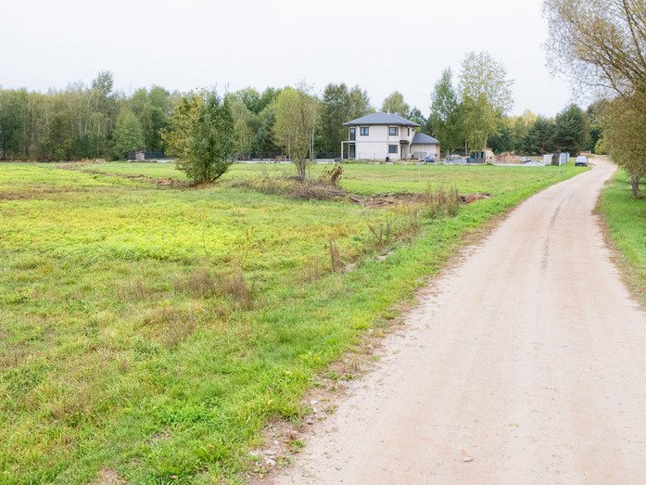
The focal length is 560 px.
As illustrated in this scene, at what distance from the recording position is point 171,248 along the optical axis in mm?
15080

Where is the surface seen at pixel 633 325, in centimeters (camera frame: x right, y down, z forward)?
(440, 118, 798)

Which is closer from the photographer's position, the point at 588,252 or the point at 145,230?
the point at 588,252

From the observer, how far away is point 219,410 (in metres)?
5.50

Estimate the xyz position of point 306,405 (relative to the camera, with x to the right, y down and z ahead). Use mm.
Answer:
(-165, 1618, 5578)

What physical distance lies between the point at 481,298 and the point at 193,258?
25.1 feet

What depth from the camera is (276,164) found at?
56.0m

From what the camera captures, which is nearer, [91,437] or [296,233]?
[91,437]

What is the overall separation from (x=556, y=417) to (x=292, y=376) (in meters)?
2.69

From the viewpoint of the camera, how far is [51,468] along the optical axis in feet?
15.4

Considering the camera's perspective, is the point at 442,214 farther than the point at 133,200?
No

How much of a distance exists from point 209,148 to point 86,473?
31.5 m

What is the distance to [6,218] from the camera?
20.9m

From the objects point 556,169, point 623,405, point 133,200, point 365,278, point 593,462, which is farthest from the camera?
point 556,169

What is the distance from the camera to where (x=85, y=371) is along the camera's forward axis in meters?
6.95

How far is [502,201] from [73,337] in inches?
799

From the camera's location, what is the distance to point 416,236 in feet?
51.2

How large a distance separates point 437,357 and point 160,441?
11.1 ft

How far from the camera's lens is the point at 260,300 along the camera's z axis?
32.3ft

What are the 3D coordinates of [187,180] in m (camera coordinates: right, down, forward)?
(-9.26, -4.25, 38.69)

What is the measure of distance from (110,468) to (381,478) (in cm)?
223

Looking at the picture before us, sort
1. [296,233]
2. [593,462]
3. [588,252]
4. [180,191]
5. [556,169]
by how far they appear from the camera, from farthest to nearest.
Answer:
[556,169], [180,191], [296,233], [588,252], [593,462]

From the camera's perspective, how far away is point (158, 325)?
8729mm
